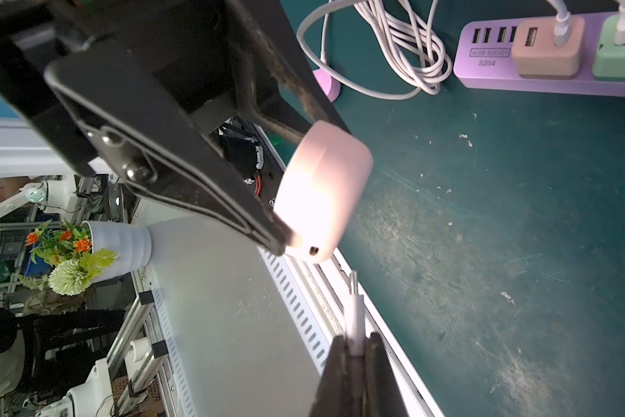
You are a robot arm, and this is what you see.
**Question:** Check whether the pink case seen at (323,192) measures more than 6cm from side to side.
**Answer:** no

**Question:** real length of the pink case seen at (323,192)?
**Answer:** 4.6cm

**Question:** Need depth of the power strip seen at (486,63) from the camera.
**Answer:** 27.0cm

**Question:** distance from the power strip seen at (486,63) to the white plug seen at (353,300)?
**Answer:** 25.4cm

